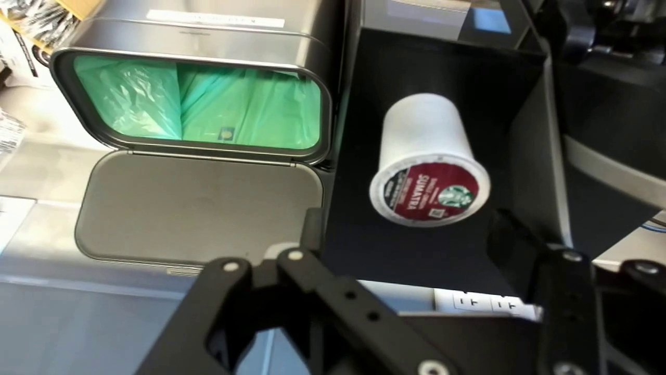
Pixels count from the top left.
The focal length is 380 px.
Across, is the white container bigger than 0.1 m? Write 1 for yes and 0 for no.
0
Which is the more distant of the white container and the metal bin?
The metal bin
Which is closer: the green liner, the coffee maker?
The coffee maker
